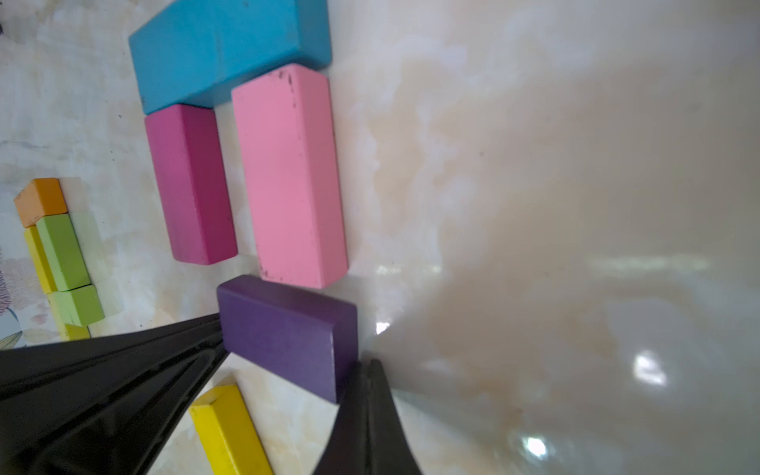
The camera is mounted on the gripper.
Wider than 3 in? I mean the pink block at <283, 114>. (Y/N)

N.

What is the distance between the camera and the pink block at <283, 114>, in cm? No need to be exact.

7 cm.

